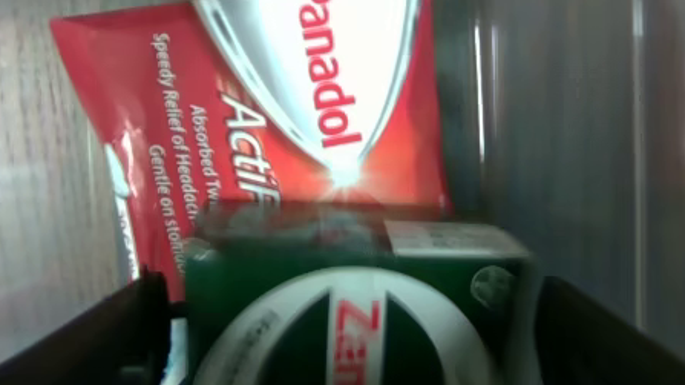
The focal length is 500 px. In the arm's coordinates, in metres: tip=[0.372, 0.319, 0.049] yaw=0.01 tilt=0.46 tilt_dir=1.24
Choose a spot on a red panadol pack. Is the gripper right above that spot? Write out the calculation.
Red panadol pack: at (310, 89)
Going straight down, the gripper lands at: (351, 315)
Offset right in the image ~ -0.008 m
Offset up in the image ~ 0.044 m
Image right, in the arm's axes = (cos(yaw), sin(yaw)) = (cos(0.01), sin(0.01)) = (1.000, 0.010)
Image up, in the arm's axes = (-sin(yaw), cos(yaw)) = (-0.010, 1.000)
Move = offset right * image right + offset up * image up = -0.008 * (1.000, 0.010) + 0.044 * (-0.010, 1.000) = (-0.008, 0.044) m
New position = tip + move = (0.372, 0.319) + (-0.008, 0.044) = (0.364, 0.363) m
Distance to move = sqrt((-0.008)**2 + 0.044**2) = 0.045 m
Lined up (within 0.02 m)? 0.045 >= 0.02, so no
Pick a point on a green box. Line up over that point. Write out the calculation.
Green box: at (357, 281)
Going straight down, the gripper lands at: (351, 315)
Offset right in the image ~ -0.002 m
Offset up in the image ~ 0.012 m
Image right, in the arm's axes = (cos(yaw), sin(yaw)) = (cos(0.01), sin(0.01)) = (1.000, 0.010)
Image up, in the arm's axes = (-sin(yaw), cos(yaw)) = (-0.010, 1.000)
Move = offset right * image right + offset up * image up = -0.002 * (1.000, 0.010) + 0.012 * (-0.010, 1.000) = (-0.002, 0.012) m
New position = tip + move = (0.372, 0.319) + (-0.002, 0.012) = (0.370, 0.331) m
Distance to move = sqrt((-0.002)**2 + 0.012**2) = 0.012 m
Already lined up (within 0.02 m)? 0.012 < 0.02, so yes
